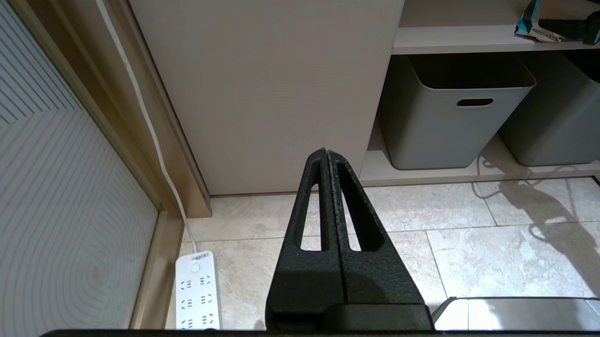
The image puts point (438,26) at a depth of 23 inches.
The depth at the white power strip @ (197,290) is 27 inches.
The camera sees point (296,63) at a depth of 21 inches.
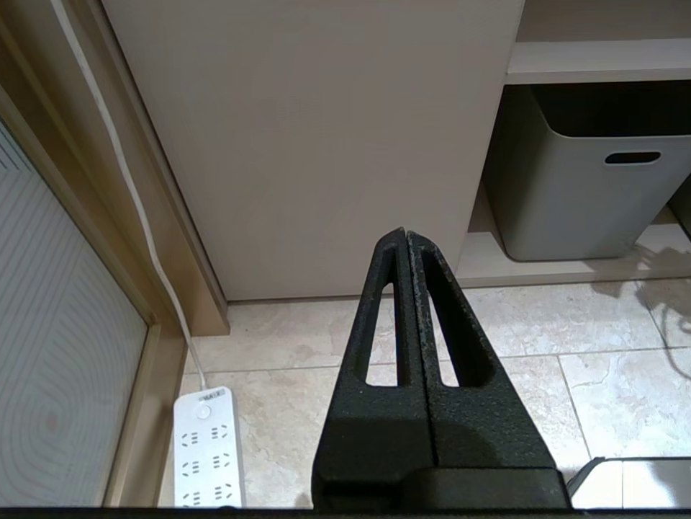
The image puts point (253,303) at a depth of 34 inches.
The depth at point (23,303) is 17 inches.
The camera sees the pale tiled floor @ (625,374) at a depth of 30 inches.
